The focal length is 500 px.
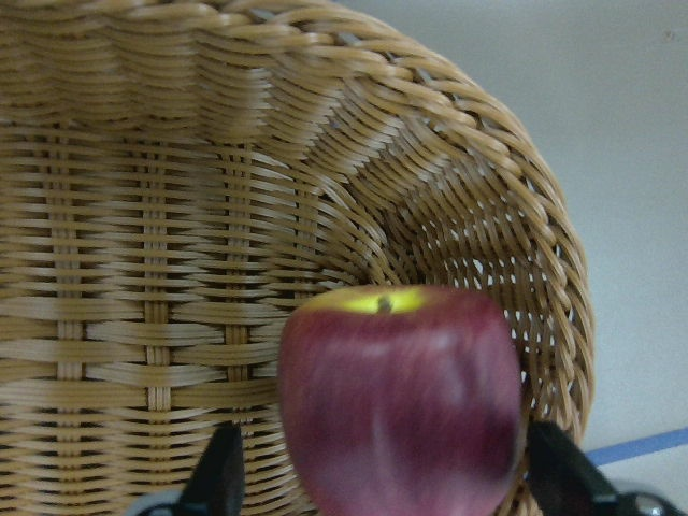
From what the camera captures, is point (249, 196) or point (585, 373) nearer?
point (585, 373)

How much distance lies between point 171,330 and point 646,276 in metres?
0.238

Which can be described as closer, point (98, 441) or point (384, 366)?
point (384, 366)

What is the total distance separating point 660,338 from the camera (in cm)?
27.0

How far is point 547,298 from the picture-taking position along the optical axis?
0.179 meters

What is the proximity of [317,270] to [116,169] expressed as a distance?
0.285ft

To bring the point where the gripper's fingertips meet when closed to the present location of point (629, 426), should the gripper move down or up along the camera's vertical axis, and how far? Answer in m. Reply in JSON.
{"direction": "down", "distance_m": 0.035}

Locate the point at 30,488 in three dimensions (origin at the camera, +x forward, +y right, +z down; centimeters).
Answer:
(19.3, -12.3, 9.0)

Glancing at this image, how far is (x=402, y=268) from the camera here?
220 millimetres

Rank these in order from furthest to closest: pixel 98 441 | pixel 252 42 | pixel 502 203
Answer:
pixel 98 441 → pixel 502 203 → pixel 252 42

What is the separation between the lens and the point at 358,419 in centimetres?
14.9

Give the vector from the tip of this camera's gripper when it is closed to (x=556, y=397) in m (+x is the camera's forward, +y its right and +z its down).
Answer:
(0.020, 0.064, -0.007)

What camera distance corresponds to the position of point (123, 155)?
0.621 feet

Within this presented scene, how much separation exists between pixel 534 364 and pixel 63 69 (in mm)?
190

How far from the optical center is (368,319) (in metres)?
0.156

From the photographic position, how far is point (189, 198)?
19.4 cm

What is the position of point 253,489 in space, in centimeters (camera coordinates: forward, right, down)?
(21.3, -4.0, 9.9)

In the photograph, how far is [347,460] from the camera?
151 millimetres

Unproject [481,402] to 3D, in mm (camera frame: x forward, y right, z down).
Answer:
(152, 41, 44)

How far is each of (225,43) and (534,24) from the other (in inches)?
6.29

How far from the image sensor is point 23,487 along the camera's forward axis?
193mm

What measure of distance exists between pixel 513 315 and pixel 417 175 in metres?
0.065

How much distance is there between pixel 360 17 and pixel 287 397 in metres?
0.118

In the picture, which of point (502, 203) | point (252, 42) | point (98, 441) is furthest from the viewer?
point (98, 441)

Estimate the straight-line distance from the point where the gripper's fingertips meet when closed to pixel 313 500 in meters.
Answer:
0.031

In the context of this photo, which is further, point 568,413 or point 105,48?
point 568,413

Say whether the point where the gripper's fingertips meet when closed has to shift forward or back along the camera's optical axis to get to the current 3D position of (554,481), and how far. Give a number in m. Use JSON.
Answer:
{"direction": "back", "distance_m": 0.031}
